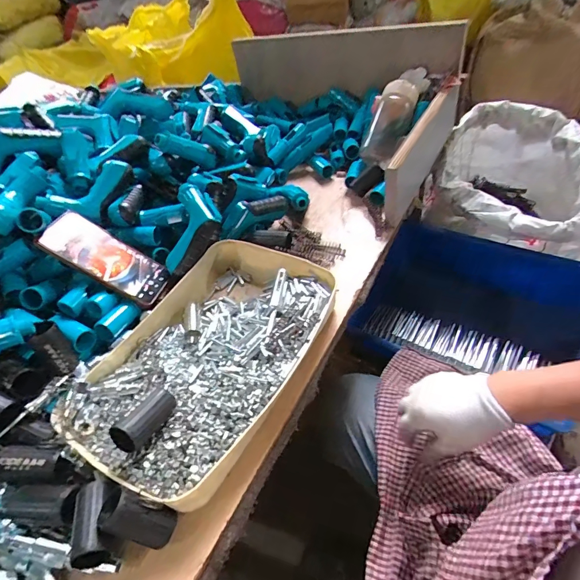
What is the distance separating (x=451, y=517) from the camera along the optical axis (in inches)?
15.52

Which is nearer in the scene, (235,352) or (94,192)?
(235,352)

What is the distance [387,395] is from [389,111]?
50.6 centimetres

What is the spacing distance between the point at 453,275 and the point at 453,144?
0.995ft

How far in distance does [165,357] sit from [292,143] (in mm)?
524

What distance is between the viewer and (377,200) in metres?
0.63

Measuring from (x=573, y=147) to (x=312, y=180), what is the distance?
499 mm

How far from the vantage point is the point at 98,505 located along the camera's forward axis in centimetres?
33.2

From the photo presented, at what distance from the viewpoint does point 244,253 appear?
57.4cm

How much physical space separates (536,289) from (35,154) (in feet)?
2.88

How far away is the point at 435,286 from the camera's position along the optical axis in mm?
760

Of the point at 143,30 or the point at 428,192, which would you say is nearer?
the point at 428,192

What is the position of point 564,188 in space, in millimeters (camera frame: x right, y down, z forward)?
(641, -238, 861)

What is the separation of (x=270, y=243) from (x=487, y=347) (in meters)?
0.46

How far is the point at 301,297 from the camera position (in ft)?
1.64

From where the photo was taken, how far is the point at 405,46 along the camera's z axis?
755 millimetres

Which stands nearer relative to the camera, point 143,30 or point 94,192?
point 94,192

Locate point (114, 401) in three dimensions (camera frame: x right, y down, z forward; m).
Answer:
(-0.205, 0.131, 0.431)

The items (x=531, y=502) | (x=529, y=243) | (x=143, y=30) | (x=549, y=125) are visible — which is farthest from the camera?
(x=143, y=30)

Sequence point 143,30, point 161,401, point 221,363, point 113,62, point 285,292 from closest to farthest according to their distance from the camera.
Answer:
point 161,401, point 221,363, point 285,292, point 143,30, point 113,62

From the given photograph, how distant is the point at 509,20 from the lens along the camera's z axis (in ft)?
5.02

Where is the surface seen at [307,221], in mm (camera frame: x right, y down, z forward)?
(32, -125, 671)

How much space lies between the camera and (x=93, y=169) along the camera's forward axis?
0.58 meters
